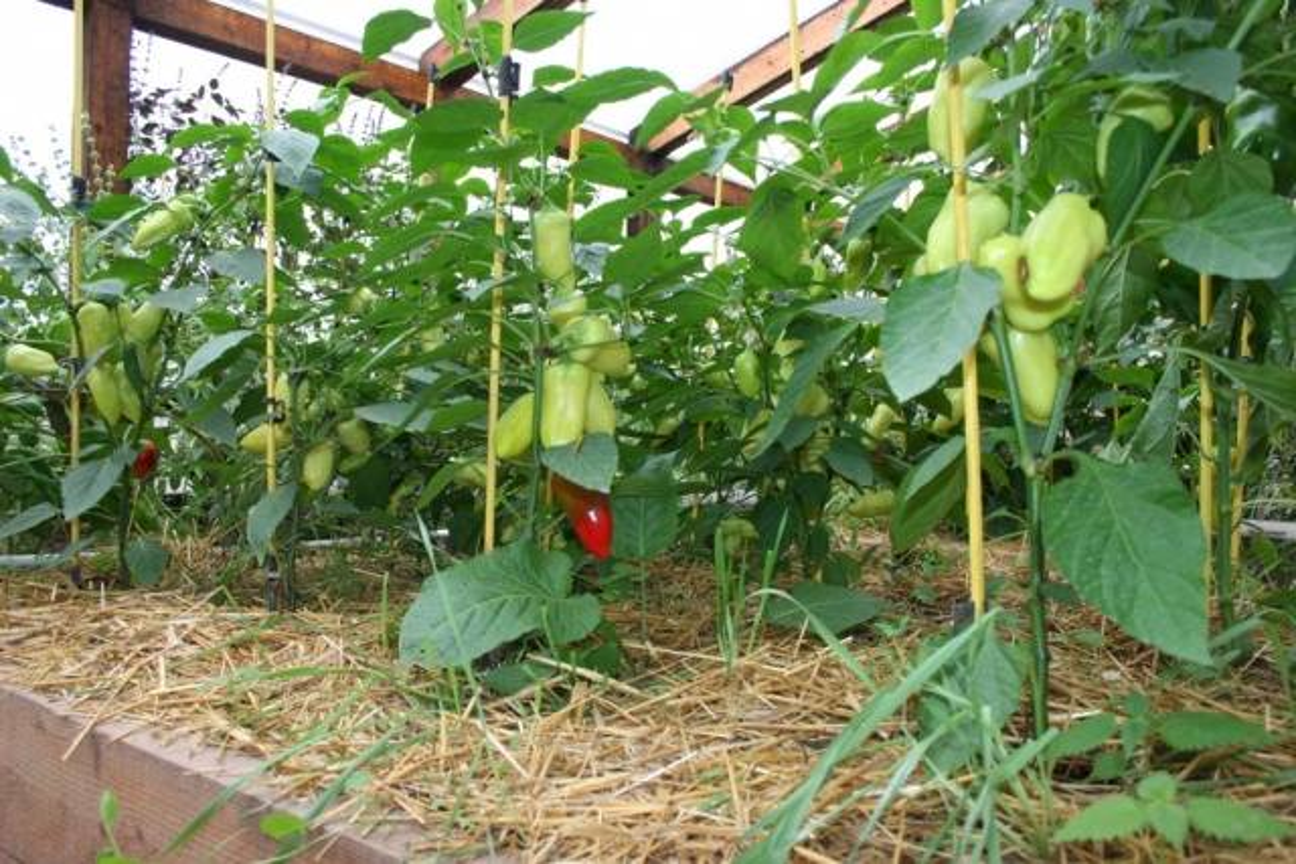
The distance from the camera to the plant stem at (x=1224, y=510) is 1.37 m.
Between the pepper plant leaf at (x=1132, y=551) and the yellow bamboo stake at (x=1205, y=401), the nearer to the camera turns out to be the pepper plant leaf.
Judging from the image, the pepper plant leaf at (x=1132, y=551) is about 0.17 m long.
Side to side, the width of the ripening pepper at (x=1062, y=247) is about 0.05 m.
